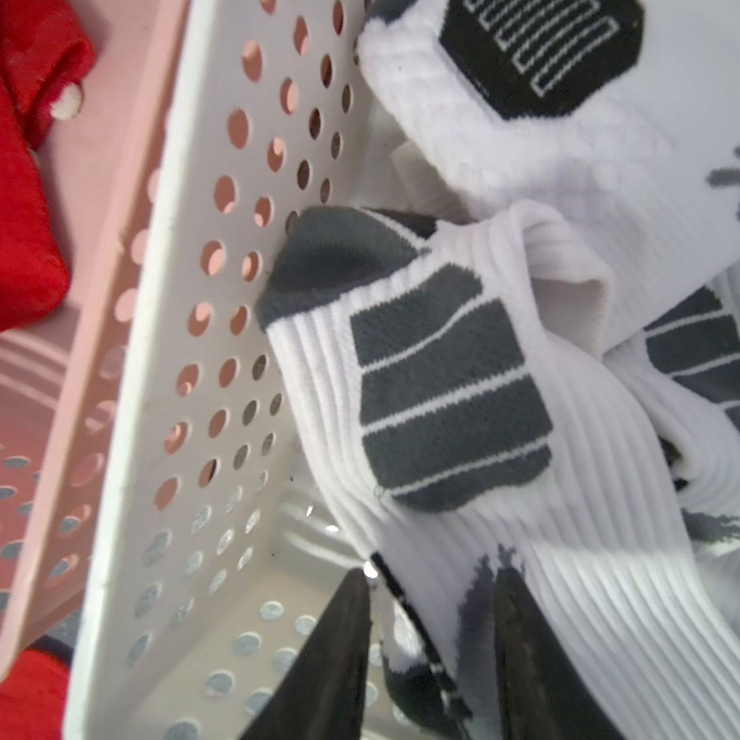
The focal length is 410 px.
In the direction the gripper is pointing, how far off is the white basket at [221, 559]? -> 0.037 m
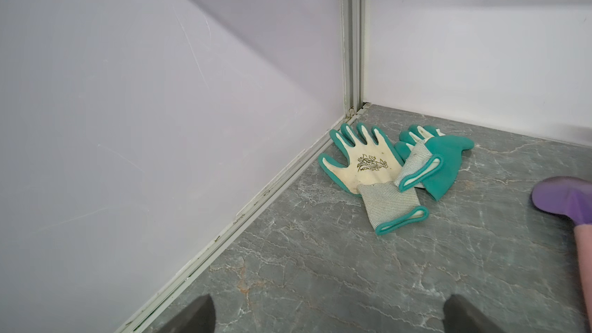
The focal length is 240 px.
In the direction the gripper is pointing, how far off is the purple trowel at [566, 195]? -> 0.162 m
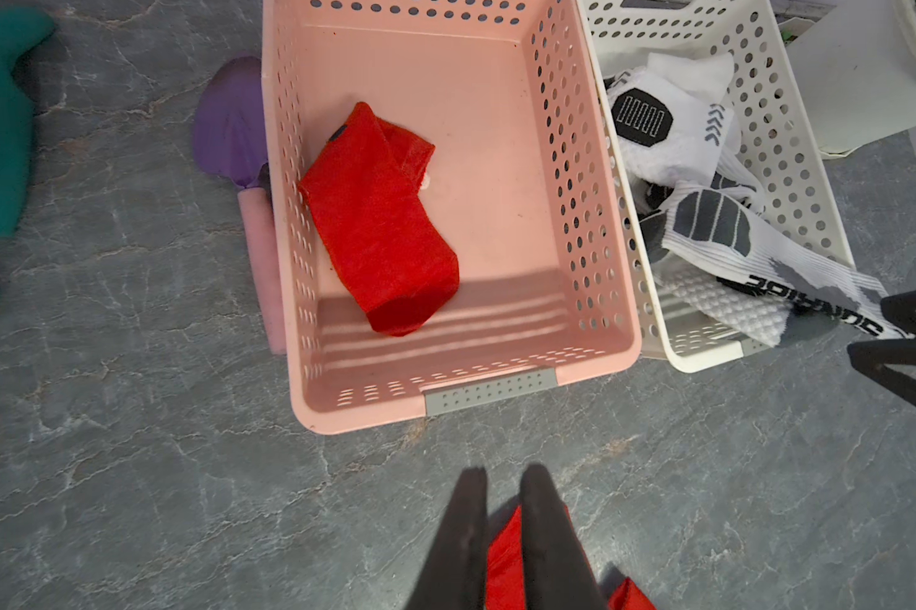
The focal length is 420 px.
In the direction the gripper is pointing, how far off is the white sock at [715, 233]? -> 0.213 m
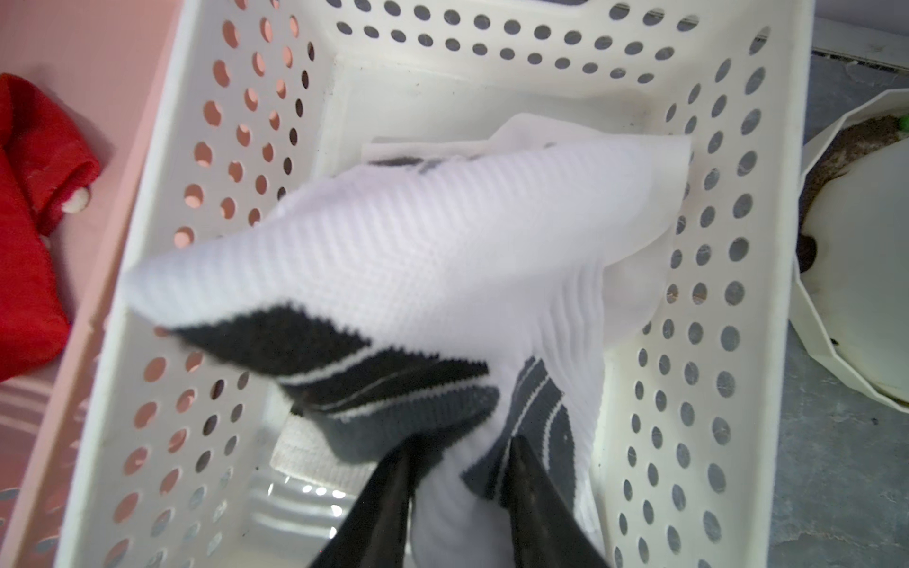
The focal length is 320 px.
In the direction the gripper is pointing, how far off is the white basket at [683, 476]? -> 0.016 m
